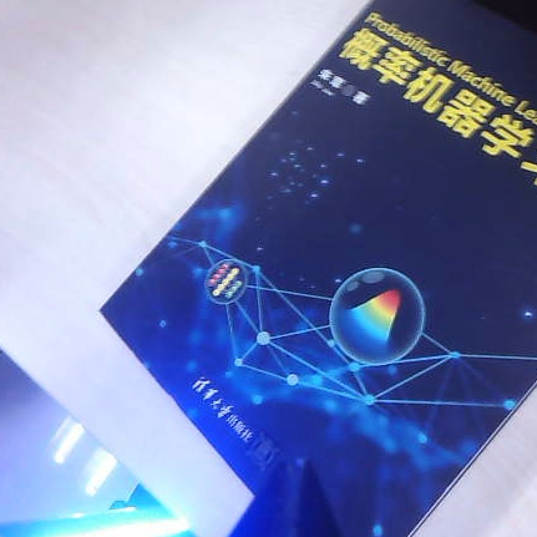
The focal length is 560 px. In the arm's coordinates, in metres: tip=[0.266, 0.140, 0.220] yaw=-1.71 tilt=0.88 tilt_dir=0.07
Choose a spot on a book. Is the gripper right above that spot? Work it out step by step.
Book: pixel (371, 287)
Where the gripper would land: (429, 443)
Offset right in the picture ≈ -0.026 m
Offset up in the picture ≈ 0.073 m
Picture right, in the arm's axes = (cos(yaw), sin(yaw)) = (cos(-1.71), sin(-1.71)) = (-0.139, -0.990)
Picture up, in the arm's axes = (-sin(yaw), cos(yaw)) = (0.990, -0.139)
Move = offset right * picture right + offset up * picture up = -0.026 * (-0.139, -0.990) + 0.073 * (0.990, -0.139) = (0.076, 0.016) m
New position = tip + move = (0.266, 0.140) + (0.076, 0.016) = (0.342, 0.156) m
Distance to move = sqrt(0.076^2 + 0.016^2) = 0.078 m
Lined up (within 0.02 m)? 0.078 >= 0.02, so no
